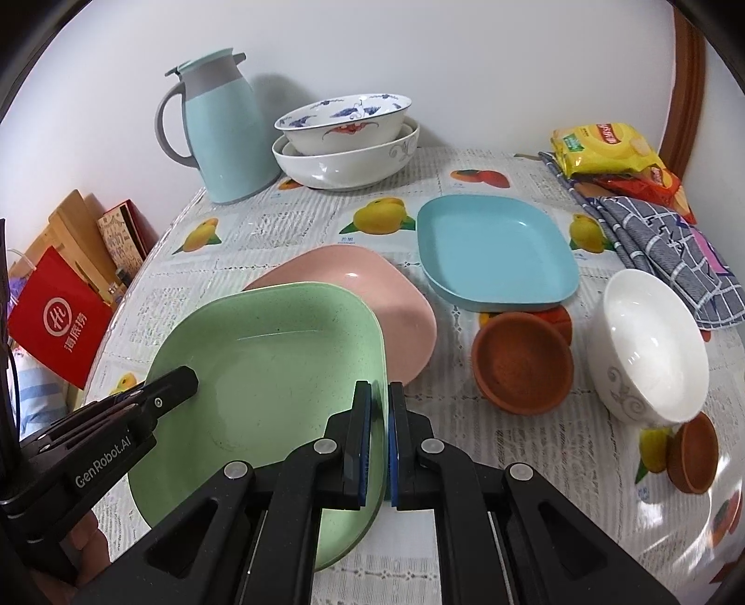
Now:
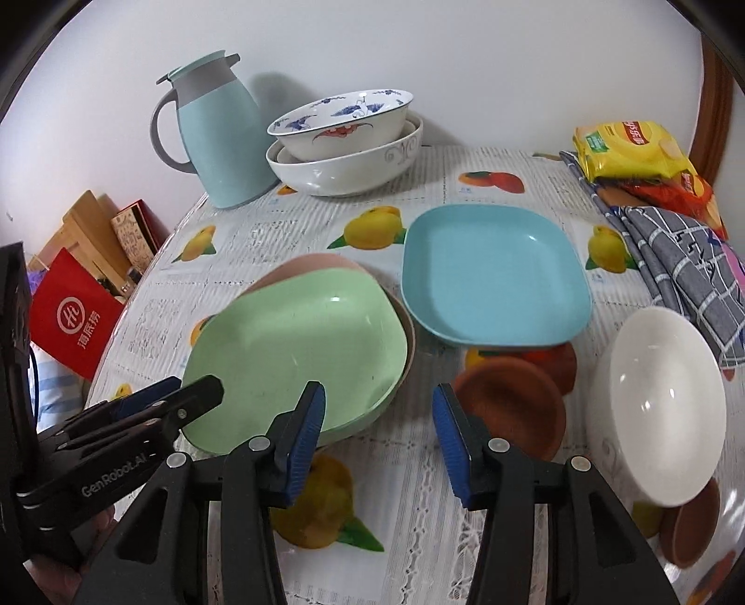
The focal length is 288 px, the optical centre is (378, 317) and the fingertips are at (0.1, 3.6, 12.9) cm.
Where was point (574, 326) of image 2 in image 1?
[566, 289]
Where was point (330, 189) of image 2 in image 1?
[335, 182]
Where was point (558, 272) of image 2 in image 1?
[547, 250]
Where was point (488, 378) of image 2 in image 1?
[504, 329]
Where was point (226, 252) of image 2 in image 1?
[233, 241]
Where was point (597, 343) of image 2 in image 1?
[585, 307]
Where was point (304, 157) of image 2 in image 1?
[310, 152]
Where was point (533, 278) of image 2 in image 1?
[527, 256]
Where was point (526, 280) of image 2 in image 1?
[521, 257]
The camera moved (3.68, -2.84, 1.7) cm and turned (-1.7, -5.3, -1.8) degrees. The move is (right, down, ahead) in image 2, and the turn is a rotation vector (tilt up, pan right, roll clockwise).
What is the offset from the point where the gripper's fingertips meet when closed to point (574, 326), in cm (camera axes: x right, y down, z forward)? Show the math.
Match in image 1: (566, 289)
Lens distortion: too large to triangulate
Depth by eye ~ 16.1 cm
Right of the camera ~ 13.2 cm
Down from the camera ~ 0.6 cm
From the fingertips = (right, down, depth) - fingertips = (13.2, 0.6, 16.1) - (0.1, 3.6, 12.9) = (13.1, -3.0, 3.2) cm
Is that point where the fingertips would close? no
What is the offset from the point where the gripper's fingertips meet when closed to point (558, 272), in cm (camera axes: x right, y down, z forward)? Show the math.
Match in image 1: (547, 250)
Lens distortion: too large to triangulate
Depth by eye ~ 19.8 cm
Right of the camera ~ 14.6 cm
Down from the camera ~ -3.7 cm
From the fingertips = (right, down, depth) - fingertips = (14.6, -3.7, 19.8) - (0.1, 3.6, 12.9) = (14.5, -7.3, 6.9) cm
Is that point where the fingertips would close? no
